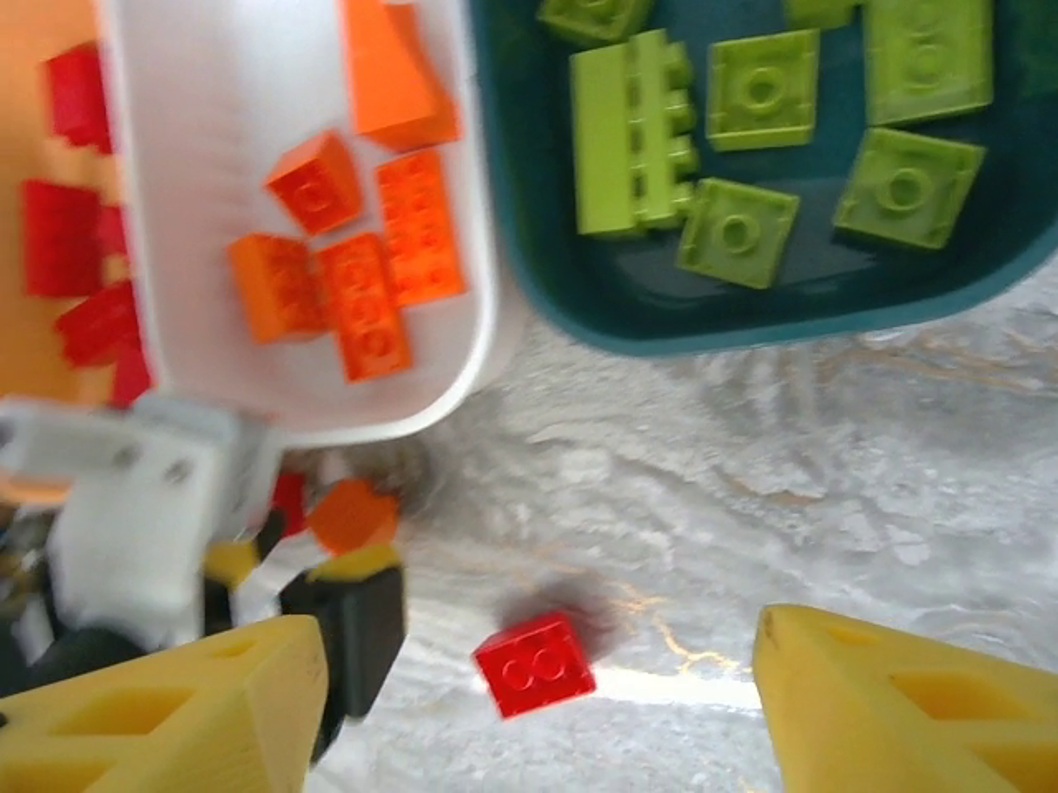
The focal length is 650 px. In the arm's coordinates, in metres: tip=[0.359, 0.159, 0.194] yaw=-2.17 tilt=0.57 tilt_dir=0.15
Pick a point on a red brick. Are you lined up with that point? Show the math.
Red brick: at (534, 663)
Spot straight below the gripper: (715, 468)
Error right in the picture ≈ -0.071 m
Error up in the picture ≈ -0.082 m
Picture right, in the arm's axes = (cos(yaw), sin(yaw)) = (cos(-2.17), sin(-2.17)) = (-0.564, -0.826)
Picture up, in the arm's axes = (-sin(yaw), cos(yaw)) = (0.826, -0.564)
Move = error right × picture right + error up × picture up = -0.071 × (-0.564, -0.826) + (-0.082) × (0.826, -0.564) = (-0.028, 0.105) m
Target = tip + move = (0.359, 0.159) + (-0.028, 0.105) = (0.331, 0.264) m
Length of the move = √((-0.028)² + 0.105²) = 0.109 m
Lined up (within 0.02 m)? 0.109 ≥ 0.02, so no
